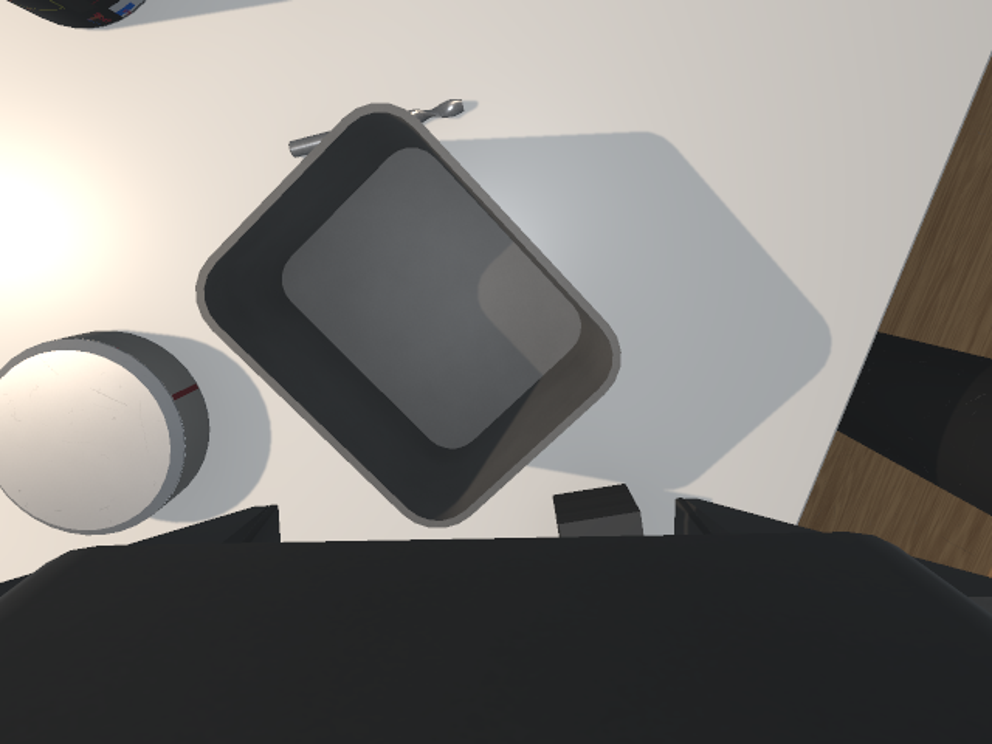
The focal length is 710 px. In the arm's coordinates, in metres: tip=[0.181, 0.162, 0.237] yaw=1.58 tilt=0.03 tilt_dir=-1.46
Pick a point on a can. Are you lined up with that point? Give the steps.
Can: at (98, 431)
Going straight down, the gripper lands at: (487, 358)
Gap right in the picture ≈ -0.159 m
Gap up in the picture ≈ -0.024 m
Picture right, in the arm's axes = (cos(yaw), sin(yaw)) = (cos(1.58), sin(1.58)) = (-0.009, 1.000)
Picture up, in the arm's axes = (-sin(yaw), cos(yaw)) = (-1.000, -0.009)
Move = gap right × picture right + gap up × picture up = -0.159 × (-0.009, 1.000) + (-0.024) × (-1.000, -0.009) = (0.025, -0.159) m
New position = tip + move = (0.181, 0.162) + (0.025, -0.159) = (0.206, 0.003) m
Length of the move = √(0.025² + (-0.159)²) = 0.161 m
Lined up (within 0.02 m)? 0.161 ≥ 0.02, so no
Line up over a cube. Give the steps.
Cube: at (599, 512)
Going straight down, the gripper lands at: (487, 358)
Gap right in the picture ≈ 0.048 m
Gap up in the picture ≈ -0.062 m
Picture right, in the arm's axes = (cos(yaw), sin(yaw)) = (cos(1.58), sin(1.58)) = (-0.009, 1.000)
Picture up, in the arm's axes = (-sin(yaw), cos(yaw)) = (-1.000, -0.009)
Move = gap right × picture right + gap up × picture up = 0.048 × (-0.009, 1.000) + (-0.062) × (-1.000, -0.009) = (0.062, 0.049) m
New position = tip + move = (0.181, 0.162) + (0.062, 0.049) = (0.243, 0.211) m
Length of the move = √(0.062² + 0.049²) = 0.079 m
Lined up to begin with (within 0.02 m)? 0.079 ≥ 0.02, so no
